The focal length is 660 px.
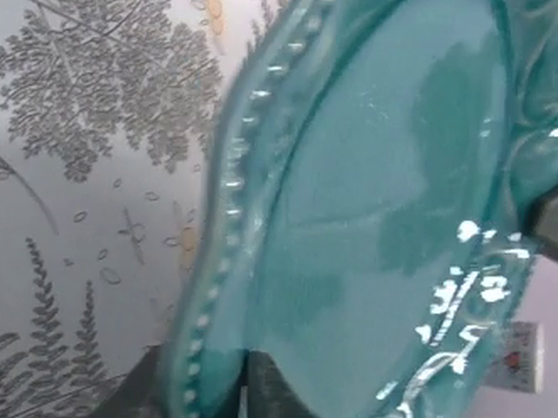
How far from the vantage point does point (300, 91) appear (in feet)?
0.41

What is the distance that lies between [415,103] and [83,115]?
104 millimetres

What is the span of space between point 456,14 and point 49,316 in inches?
5.88

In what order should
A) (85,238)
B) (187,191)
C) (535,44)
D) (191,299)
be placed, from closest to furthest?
(191,299)
(85,238)
(535,44)
(187,191)

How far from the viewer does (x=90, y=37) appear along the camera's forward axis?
20.6cm

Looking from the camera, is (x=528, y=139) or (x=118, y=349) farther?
(x=528, y=139)

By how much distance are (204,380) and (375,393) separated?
0.14 m

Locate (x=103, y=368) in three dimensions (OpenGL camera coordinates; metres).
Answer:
(-0.056, -0.051, -0.205)

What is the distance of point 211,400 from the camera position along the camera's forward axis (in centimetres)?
12.1

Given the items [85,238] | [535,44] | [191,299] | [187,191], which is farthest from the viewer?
[187,191]

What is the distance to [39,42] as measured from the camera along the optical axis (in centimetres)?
18.7

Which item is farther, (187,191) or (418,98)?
(187,191)

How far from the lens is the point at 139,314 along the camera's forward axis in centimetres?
22.3

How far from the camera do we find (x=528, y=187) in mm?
252

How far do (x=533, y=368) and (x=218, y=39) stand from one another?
1.603 ft

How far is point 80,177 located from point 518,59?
0.485 ft

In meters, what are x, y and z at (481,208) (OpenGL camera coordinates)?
(0.077, 0.000, -0.262)

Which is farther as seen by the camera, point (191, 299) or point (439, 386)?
point (439, 386)

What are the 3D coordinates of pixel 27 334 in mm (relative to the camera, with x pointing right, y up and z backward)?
(-70, -35, -176)

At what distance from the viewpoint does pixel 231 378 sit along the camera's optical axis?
0.12m

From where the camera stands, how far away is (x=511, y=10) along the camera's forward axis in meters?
0.22

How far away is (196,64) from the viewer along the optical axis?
10.31 inches
